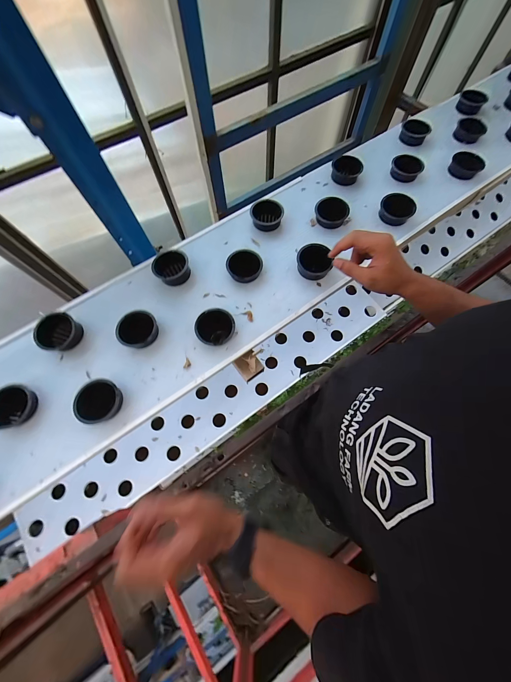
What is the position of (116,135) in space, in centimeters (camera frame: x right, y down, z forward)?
(-59.0, -87.6, 106.3)

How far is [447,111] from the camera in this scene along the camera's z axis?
69.7 centimetres

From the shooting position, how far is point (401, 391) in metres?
0.41

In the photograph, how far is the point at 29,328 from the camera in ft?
1.67

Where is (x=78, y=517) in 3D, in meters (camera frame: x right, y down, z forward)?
(-0.750, 0.747, 1.056)

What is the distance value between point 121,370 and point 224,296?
24.9cm

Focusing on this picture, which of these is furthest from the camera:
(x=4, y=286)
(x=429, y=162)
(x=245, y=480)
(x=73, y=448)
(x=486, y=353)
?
(x=245, y=480)

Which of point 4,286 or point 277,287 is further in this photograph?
point 4,286

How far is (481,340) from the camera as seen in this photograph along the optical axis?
0.37 meters

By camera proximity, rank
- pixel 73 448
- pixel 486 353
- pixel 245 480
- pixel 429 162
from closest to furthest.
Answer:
pixel 486 353 < pixel 73 448 < pixel 429 162 < pixel 245 480

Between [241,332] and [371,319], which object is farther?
[371,319]

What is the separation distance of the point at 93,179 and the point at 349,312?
1200 millimetres

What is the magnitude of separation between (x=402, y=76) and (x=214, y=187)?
1131 mm

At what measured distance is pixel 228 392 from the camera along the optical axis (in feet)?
4.02

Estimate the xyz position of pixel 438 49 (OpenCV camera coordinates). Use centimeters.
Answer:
(105.6, -168.0, 144.1)

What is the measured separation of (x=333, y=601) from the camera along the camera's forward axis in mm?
276

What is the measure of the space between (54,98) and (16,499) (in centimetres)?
62.3

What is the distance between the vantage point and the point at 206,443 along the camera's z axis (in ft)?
3.75

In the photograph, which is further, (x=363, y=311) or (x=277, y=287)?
(x=363, y=311)

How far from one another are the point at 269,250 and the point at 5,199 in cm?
217.4

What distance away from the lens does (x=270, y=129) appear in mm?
1064

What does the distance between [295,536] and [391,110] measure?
2318mm

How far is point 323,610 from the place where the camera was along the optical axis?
26.9 centimetres
